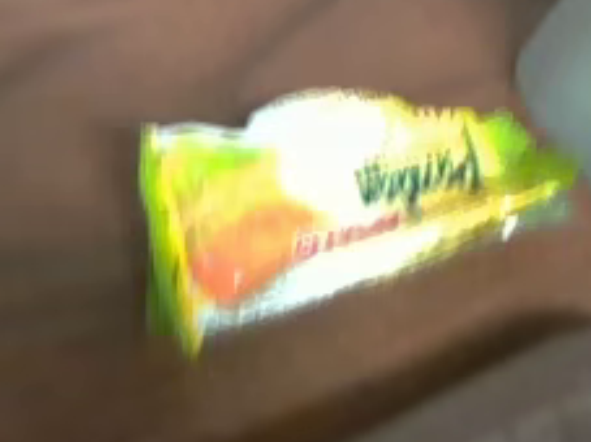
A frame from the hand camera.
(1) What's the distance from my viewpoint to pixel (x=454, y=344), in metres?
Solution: Around 0.232 metres.
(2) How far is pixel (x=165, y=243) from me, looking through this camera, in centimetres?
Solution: Approximately 20.6 centimetres.
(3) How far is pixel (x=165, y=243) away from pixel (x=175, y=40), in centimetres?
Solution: About 8.6 centimetres, straight-line.
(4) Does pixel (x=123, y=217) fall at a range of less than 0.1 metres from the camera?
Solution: No.
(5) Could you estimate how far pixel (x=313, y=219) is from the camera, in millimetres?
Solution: The depth is 231 millimetres.
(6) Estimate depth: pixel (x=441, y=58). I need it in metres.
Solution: Around 0.287 metres.
